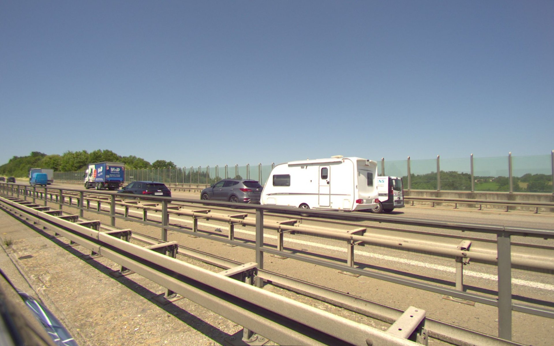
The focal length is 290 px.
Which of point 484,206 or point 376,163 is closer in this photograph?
point 376,163

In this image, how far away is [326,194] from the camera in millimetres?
11939

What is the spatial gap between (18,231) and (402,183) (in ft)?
38.1

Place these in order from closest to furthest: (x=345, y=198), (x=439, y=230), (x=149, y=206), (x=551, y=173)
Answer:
(x=149, y=206)
(x=439, y=230)
(x=345, y=198)
(x=551, y=173)

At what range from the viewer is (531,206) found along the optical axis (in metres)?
16.3

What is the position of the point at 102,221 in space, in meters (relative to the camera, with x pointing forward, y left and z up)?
(9.36, 5.55, -1.55)

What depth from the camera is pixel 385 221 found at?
39.1 feet

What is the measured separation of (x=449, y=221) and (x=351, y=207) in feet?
15.6

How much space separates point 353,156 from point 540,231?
21.7 ft

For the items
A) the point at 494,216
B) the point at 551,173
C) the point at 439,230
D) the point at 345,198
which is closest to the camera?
the point at 439,230

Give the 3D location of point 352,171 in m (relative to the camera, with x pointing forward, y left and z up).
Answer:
(11.23, -3.13, 0.00)

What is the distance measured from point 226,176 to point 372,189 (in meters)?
27.4

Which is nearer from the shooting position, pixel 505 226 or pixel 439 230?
pixel 439 230

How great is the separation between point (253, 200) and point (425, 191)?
7977 millimetres

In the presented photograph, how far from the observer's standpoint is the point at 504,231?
30.8ft

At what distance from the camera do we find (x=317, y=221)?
11225 millimetres

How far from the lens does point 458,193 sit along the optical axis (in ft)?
64.2

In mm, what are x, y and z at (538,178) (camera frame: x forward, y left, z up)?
(17161, -15843, -382)

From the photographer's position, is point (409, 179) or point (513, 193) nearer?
point (409, 179)

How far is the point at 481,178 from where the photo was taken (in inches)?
743

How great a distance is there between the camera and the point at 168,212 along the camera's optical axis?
7325 mm

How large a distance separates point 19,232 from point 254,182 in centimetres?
990

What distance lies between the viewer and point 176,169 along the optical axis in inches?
1762
